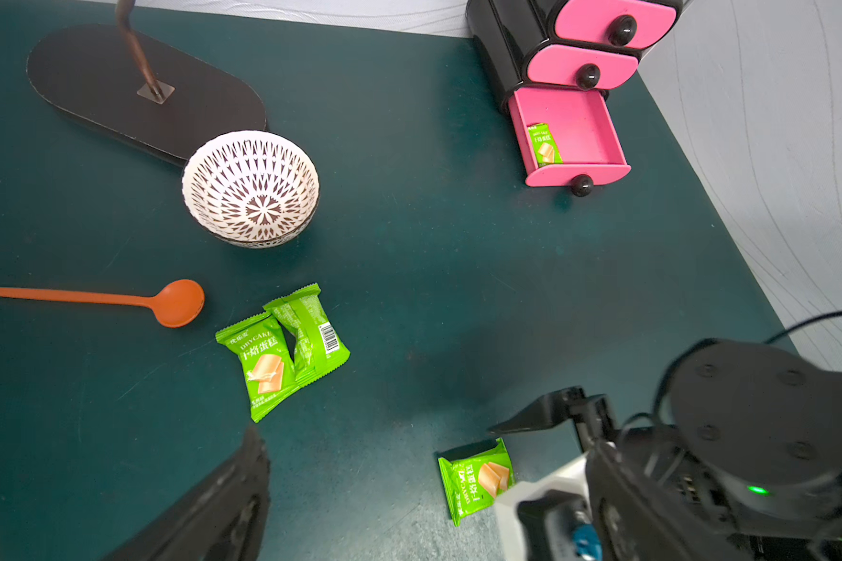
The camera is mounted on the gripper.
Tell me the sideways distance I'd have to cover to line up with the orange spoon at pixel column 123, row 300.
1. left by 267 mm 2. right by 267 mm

1.

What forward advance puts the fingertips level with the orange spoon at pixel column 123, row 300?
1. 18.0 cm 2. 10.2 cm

1.

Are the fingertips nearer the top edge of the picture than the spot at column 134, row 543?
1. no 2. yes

2.

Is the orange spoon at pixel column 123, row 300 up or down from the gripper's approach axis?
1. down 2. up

1.

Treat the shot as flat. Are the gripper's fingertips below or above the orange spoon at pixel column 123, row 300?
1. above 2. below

2.

